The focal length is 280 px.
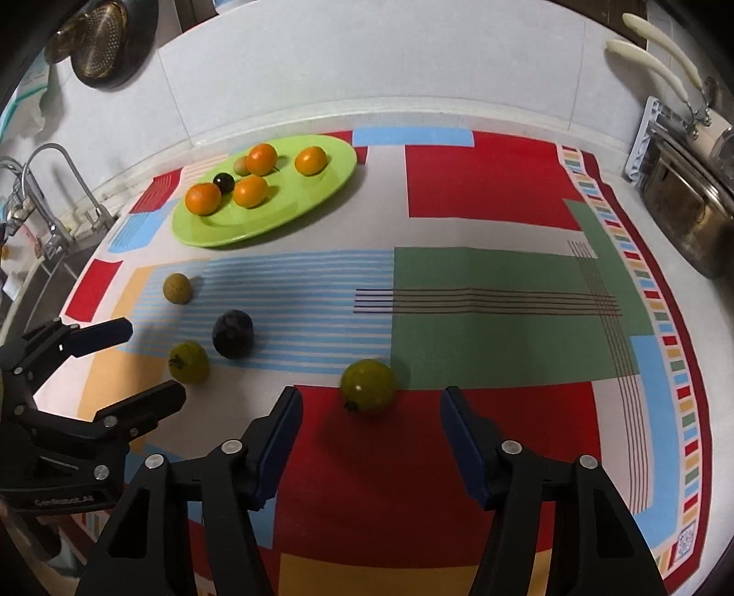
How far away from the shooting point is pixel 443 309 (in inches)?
6.90

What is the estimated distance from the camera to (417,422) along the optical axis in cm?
14.0

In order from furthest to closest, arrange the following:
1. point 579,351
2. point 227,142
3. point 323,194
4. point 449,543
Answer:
point 227,142 > point 323,194 > point 579,351 > point 449,543

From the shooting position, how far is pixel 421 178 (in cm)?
26.1

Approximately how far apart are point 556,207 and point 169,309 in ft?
1.243

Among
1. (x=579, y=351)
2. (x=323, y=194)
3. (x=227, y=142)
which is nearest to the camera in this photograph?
(x=579, y=351)

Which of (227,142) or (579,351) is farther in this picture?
(227,142)

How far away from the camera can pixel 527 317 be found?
0.167m

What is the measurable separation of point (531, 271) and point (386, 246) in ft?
0.371

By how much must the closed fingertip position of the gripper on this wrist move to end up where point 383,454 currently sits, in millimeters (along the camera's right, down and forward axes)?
(5, 34, 3)

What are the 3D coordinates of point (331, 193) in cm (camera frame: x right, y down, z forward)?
(-3.4, -10.5, 22.4)

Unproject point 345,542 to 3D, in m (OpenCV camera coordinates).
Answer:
(-0.013, 0.113, 0.107)

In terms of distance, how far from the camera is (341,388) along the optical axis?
0.138 m

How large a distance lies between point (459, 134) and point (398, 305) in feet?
0.881

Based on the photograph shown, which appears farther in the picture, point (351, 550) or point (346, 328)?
point (346, 328)

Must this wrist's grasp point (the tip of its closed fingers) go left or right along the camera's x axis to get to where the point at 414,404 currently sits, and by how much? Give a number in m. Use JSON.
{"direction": "right", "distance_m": 0.022}

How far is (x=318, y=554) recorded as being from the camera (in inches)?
4.07

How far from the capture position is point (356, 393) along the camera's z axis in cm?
13.0

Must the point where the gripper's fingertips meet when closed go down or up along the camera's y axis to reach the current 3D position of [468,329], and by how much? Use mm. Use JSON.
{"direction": "up", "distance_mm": 28}

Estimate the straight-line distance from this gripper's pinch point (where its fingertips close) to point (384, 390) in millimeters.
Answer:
5

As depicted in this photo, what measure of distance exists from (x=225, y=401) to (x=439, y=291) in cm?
15.5

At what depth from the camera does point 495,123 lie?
28.1cm

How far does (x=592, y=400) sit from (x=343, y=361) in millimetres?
159

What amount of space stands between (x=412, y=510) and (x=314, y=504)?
1.94 inches

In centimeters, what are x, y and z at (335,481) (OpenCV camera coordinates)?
(-1.8, 8.4, 12.6)

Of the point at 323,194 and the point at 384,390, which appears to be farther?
the point at 323,194

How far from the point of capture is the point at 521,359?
15.2 centimetres
